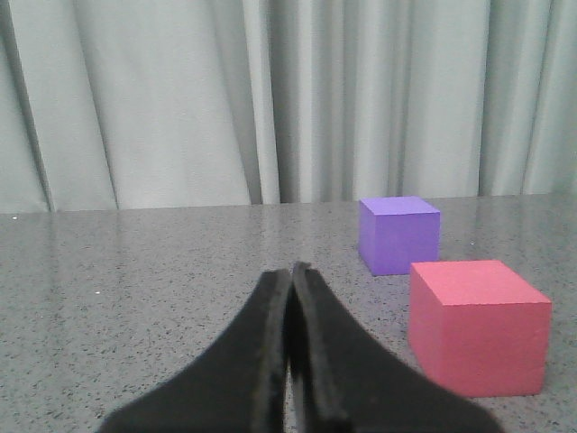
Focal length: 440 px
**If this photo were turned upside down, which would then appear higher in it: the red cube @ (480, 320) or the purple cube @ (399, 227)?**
The red cube.

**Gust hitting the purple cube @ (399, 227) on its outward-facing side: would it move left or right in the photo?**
Left.

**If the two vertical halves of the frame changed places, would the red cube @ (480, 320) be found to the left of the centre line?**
Yes.

